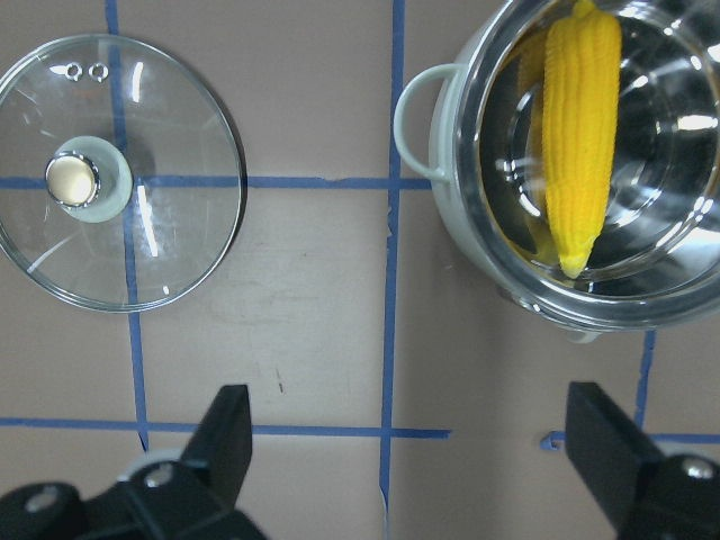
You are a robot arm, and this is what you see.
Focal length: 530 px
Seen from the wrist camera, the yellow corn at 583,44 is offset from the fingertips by 12.5 cm to the right.
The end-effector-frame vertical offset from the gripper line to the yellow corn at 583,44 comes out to 14.4 cm up.
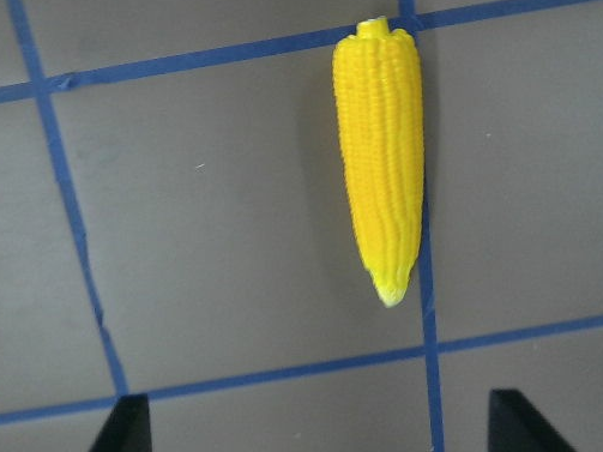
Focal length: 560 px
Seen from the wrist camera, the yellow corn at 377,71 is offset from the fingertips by 4.4 cm to the right.
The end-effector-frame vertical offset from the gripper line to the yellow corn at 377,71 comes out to 11.6 cm up.
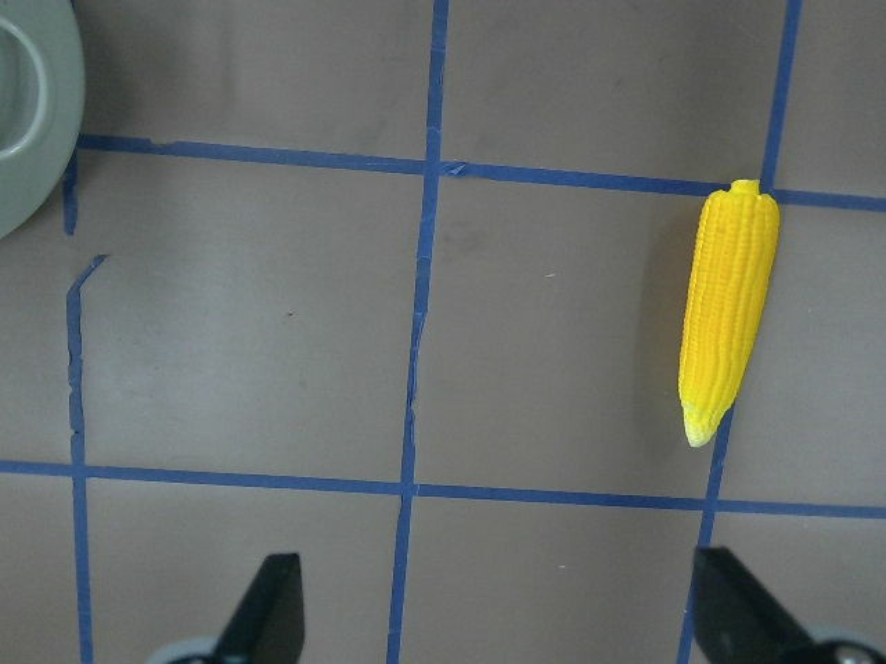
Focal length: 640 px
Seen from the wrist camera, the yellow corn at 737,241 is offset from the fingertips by 17.5 cm to the right.
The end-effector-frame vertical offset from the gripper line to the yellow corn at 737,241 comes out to 9.1 cm up.
